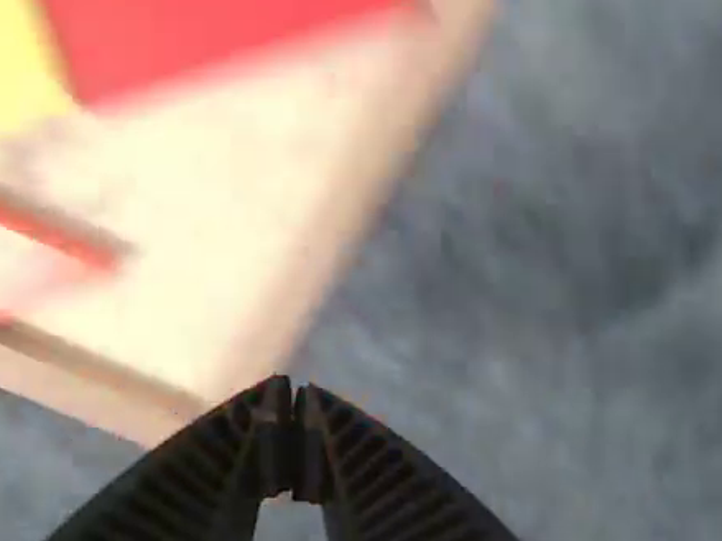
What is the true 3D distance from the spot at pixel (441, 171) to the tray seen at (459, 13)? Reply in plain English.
Best guess: 3.1 cm.
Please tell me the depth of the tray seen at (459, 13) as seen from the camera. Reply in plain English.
Its depth is about 14.2 cm.
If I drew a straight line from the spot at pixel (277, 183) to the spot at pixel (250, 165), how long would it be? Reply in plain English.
My estimate is 0.6 cm.
